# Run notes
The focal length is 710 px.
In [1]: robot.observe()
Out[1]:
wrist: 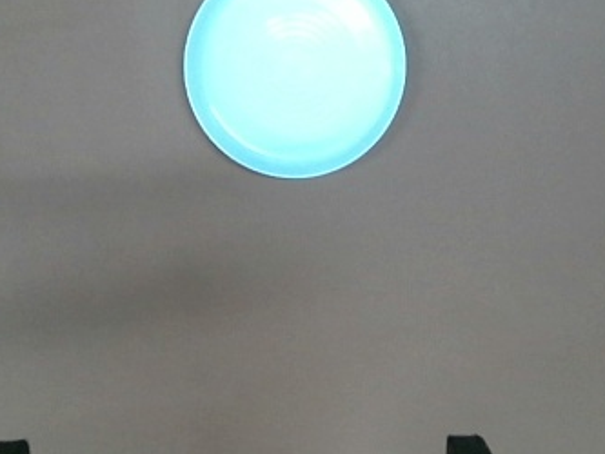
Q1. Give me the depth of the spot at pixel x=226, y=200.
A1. about 624 mm

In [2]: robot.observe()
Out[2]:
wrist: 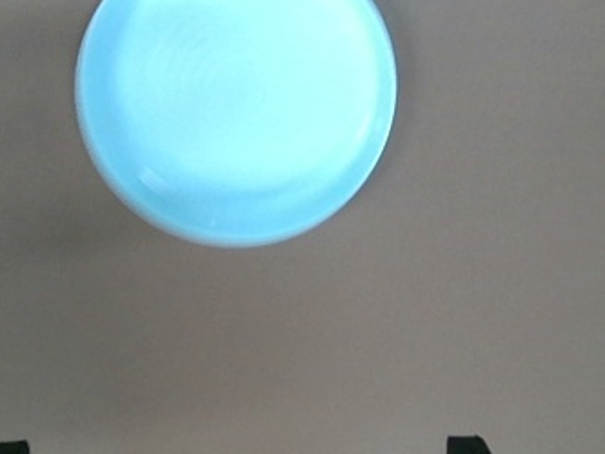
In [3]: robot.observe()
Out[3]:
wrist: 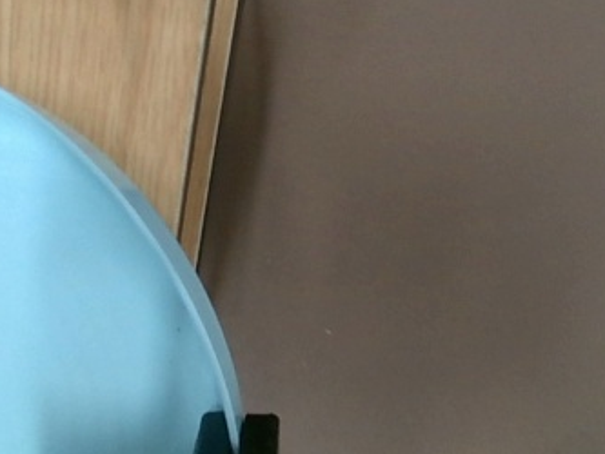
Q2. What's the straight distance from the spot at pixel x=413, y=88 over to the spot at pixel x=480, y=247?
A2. about 99 mm

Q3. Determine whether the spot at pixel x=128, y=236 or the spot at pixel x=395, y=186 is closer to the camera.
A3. the spot at pixel x=128, y=236

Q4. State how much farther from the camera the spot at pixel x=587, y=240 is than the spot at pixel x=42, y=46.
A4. about 209 mm

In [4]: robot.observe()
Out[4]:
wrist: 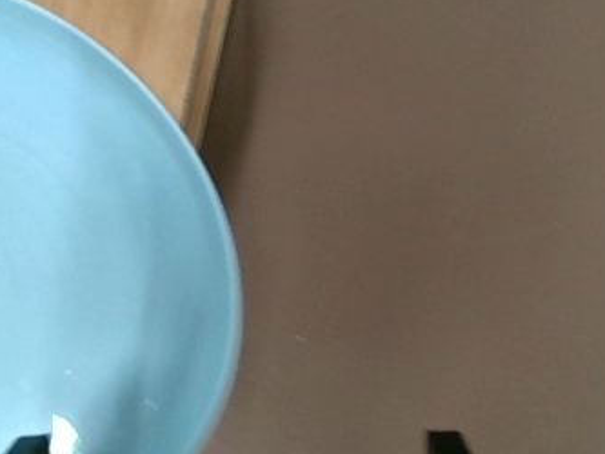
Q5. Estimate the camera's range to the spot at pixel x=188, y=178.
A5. about 187 mm

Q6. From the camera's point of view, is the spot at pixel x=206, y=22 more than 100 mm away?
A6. yep

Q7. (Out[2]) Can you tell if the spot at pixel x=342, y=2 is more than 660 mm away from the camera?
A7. nope

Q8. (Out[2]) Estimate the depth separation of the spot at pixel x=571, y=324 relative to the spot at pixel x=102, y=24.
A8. about 105 mm

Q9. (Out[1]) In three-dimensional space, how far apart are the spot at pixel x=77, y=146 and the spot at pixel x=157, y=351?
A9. about 201 mm

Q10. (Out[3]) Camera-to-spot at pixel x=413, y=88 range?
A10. about 360 mm

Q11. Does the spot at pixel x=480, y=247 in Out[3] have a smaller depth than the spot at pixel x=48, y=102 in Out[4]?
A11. nope

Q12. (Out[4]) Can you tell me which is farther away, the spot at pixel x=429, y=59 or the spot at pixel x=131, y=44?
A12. the spot at pixel x=429, y=59

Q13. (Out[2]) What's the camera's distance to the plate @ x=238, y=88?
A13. about 421 mm

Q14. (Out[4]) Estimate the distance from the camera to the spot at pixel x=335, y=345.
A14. about 419 mm

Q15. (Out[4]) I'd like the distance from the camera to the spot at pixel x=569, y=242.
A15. about 404 mm

